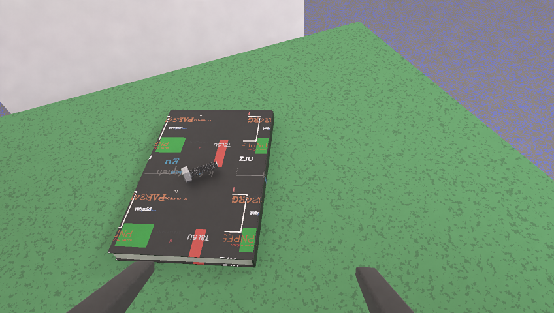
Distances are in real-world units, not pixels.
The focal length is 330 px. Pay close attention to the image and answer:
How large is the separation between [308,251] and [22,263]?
281mm

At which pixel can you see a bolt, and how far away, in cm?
(197,171), 35.1 cm

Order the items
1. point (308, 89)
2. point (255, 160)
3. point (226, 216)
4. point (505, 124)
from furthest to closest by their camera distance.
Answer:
point (505, 124)
point (308, 89)
point (255, 160)
point (226, 216)

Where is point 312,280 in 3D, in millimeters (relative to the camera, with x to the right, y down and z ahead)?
(32, 111, 294)

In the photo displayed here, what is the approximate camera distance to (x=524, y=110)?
1485 millimetres

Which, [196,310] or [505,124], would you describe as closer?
[196,310]

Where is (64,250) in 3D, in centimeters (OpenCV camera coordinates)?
(-21.3, 9.5, 33.1)

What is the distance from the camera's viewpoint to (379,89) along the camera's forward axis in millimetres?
464

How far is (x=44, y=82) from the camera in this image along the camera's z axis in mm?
731

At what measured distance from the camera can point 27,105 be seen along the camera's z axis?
75.3 cm

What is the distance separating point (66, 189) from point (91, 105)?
0.512ft

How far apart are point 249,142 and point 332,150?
0.324ft

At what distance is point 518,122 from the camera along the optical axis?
4.725 feet

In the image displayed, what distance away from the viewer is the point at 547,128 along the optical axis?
4.606ft

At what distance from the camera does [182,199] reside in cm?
34.1

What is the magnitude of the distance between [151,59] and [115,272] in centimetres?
59.8

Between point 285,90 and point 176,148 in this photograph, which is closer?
point 176,148

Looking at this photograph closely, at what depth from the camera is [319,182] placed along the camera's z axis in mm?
365

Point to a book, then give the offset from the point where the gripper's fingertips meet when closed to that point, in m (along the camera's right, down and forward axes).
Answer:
[206, 203], offset (-0.063, 0.002, 0.204)
